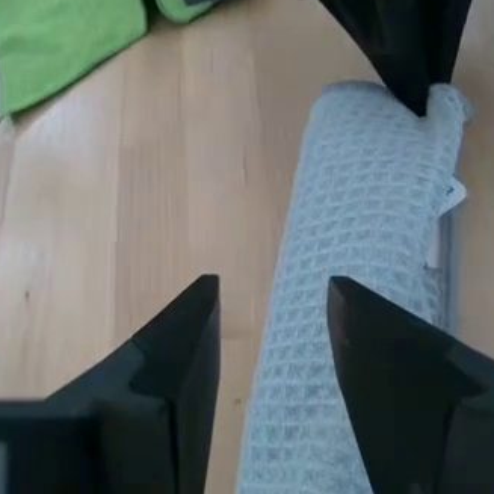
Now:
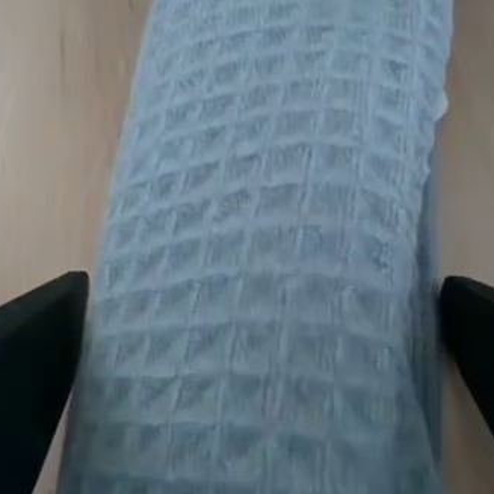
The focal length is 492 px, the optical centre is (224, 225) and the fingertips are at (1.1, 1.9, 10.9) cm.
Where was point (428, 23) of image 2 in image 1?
[441, 157]
